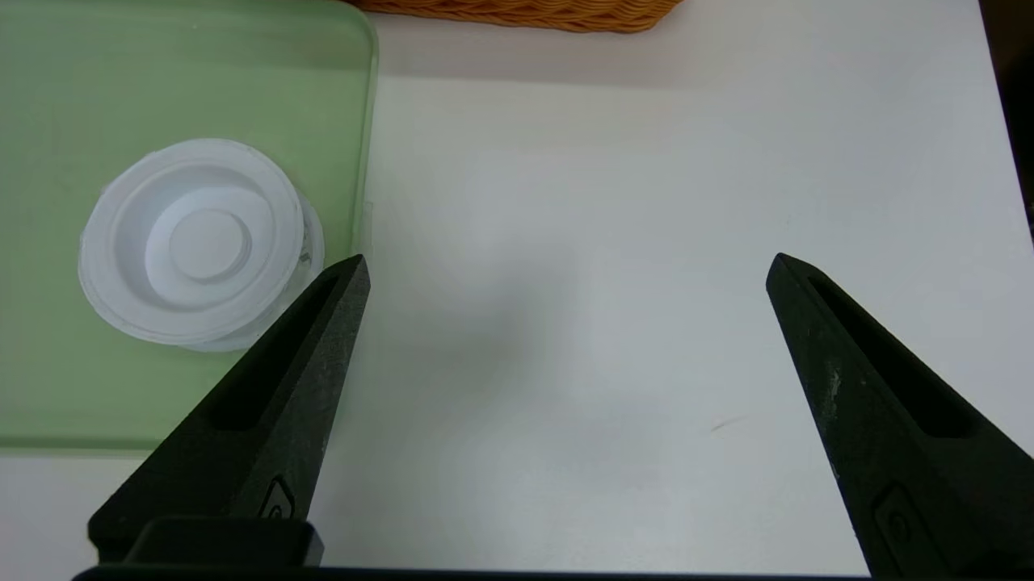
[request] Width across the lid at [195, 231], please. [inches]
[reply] 4.1 inches
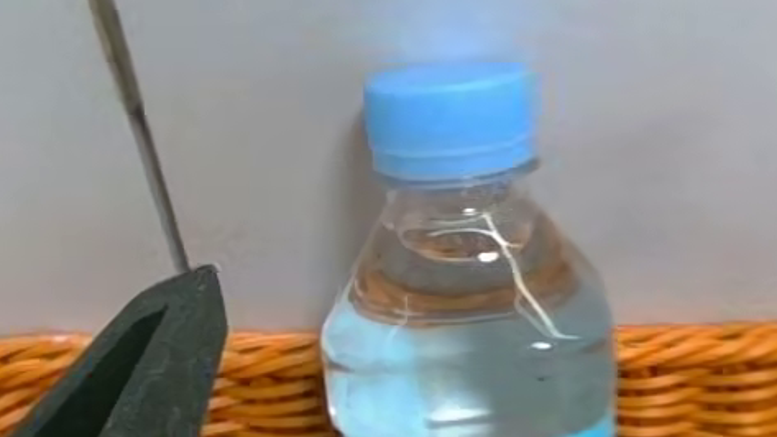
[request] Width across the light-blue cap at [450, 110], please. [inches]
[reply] 1.0 inches
